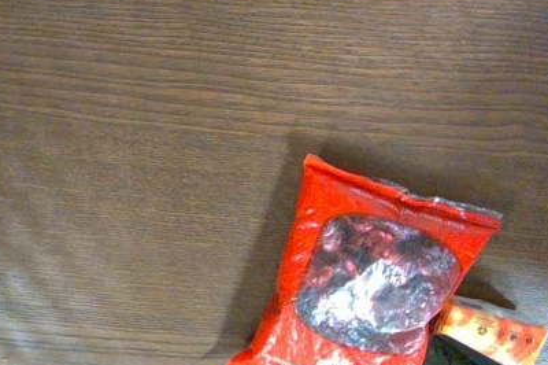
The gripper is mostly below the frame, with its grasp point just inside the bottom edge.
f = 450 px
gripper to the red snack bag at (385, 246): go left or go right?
right
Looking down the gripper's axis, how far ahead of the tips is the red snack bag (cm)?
14 cm
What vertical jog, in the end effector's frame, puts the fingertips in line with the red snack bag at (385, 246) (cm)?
down 6 cm
